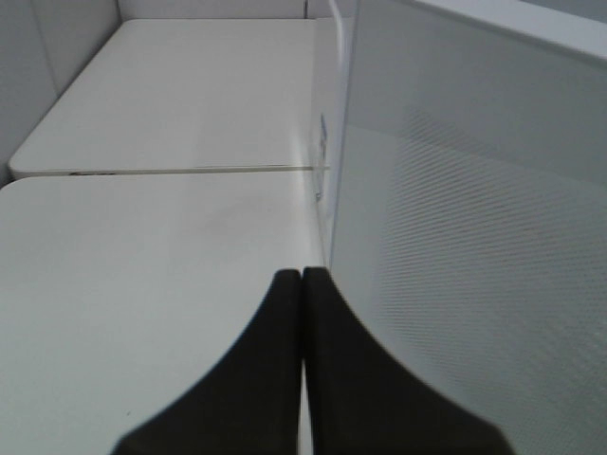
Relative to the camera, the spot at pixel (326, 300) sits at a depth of 10.0 centimeters.
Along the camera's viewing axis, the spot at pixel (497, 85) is 17.9 centimeters out.
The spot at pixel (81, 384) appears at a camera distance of 33.8 centimeters.
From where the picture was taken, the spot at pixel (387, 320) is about 30.6 centimeters away.
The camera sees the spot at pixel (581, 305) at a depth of 18.4 centimeters.
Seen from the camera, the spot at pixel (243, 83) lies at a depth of 77.6 centimeters.
